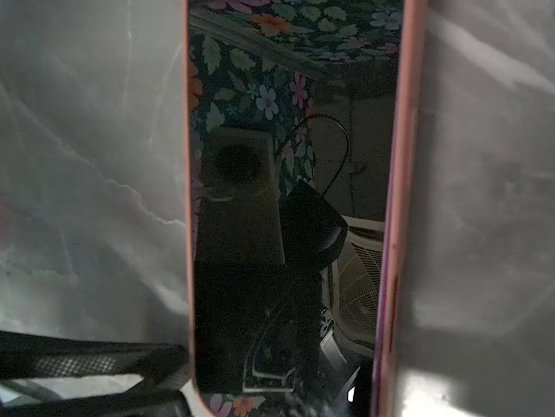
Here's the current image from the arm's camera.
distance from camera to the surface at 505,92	3.1 in
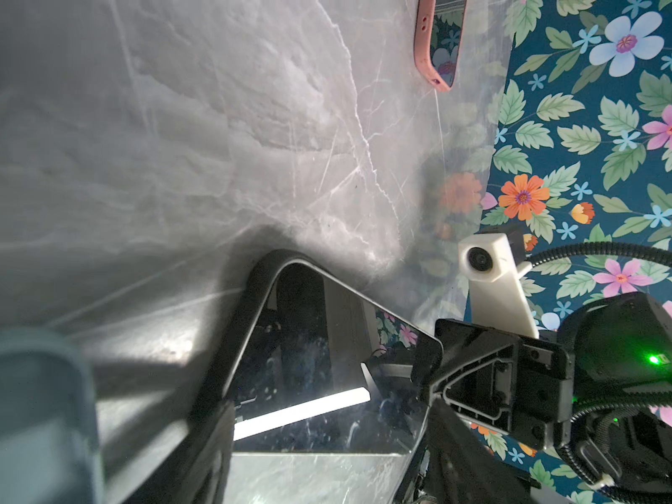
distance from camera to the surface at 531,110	22.4 in
